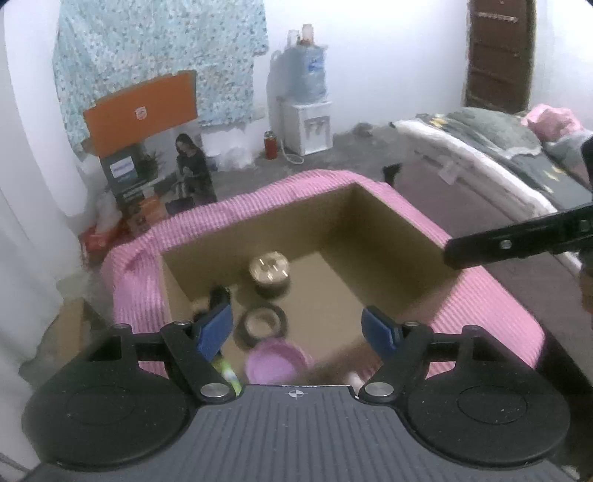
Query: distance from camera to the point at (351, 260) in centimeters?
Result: Approximately 43.4 centimeters.
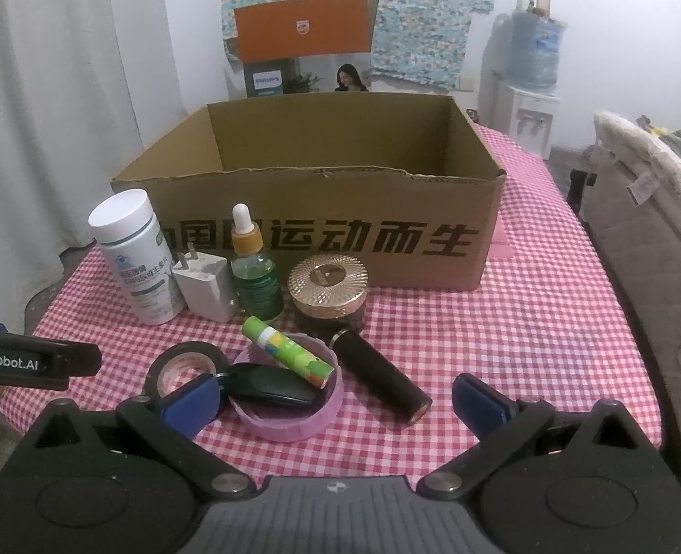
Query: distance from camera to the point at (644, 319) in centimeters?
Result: Approximately 46.3 centimeters.
